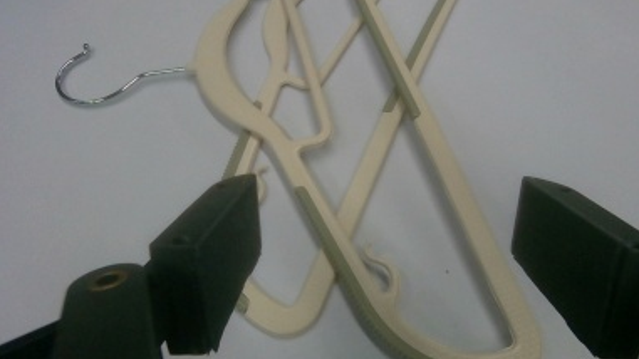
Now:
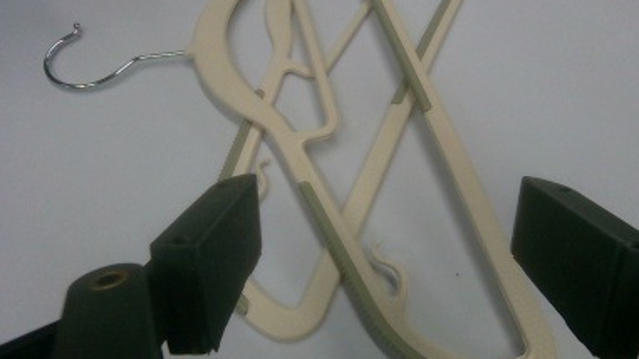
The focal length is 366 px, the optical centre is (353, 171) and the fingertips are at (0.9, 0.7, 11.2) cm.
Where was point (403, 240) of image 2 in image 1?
[395, 240]
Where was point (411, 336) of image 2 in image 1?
[403, 330]
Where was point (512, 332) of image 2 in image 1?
[500, 325]
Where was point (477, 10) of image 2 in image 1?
[464, 22]
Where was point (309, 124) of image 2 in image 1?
[304, 133]
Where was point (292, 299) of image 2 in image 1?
[290, 297]
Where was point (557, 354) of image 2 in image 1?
[544, 345]
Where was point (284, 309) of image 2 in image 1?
[282, 307]
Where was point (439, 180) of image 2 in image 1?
[429, 183]
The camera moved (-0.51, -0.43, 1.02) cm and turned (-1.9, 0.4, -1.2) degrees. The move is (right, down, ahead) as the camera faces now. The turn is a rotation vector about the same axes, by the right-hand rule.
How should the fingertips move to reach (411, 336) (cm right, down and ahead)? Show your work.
Match in image 1: (403, 330)
Lens distortion: small
Without the rotation = (403, 330) rotated by (1.9, -0.4, 1.2) degrees = (397, 317)
Shift in y = 317 - 336 = -19 px
Pixels from centre = 317 - 171 = 146 px
Depth = (focal length × move down - pixels from centre × move ahead) / shift = (366 × (-0.43) - 146 × 1.02) / (-19) = (-157.38 - 148.92) / (-19) = -306.3 / (-19) = 16.1 cm
Right of the camera = (x - centre x) × depth / focal length = (411 - 353) × 16.1 / 366 = 2.6 cm
Down from the camera = (y - centre y) × depth / focal length = (336 - 171) × 16.1 / 366 = 7.3 cm
Offset = (right, down, depth) - fingertips = (2.6, 7.3, 16.1) - (0.9, 0.7, 11.2) = (1.7, 6.6, 4.9) cm
Would closing now pinch that exact spot? no
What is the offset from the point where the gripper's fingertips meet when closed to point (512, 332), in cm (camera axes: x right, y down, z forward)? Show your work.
Match in image 1: (500, 325)
Lens distortion: small
Without the rotation = (500, 325) rotated by (1.9, -0.4, 1.2) degrees = (492, 313)
Shift in x = 492 - 512 = -20 px
Pixels from centre = 492 - 353 = 139 px
Depth = (focal length × move right - pixels from centre × move ahead) / shift = (366 × (-0.51) - 139 × 1.02) / (-20) = (-186.66 - 141.78) / (-20) = -328.44 / (-20) = 16.4 cm
Right of the camera = (x - centre x) × depth / focal length = (512 - 353) × 16.4 / 366 = 7.1 cm
Down from the camera = (y - centre y) × depth / focal length = (332 - 171) × 16.4 / 366 = 7.2 cm
Offset = (right, down, depth) - fingertips = (7.1, 7.2, 16.4) - (0.9, 0.7, 11.2) = (6.2, 6.5, 5.2) cm
Would closing now pinch that exact spot? no
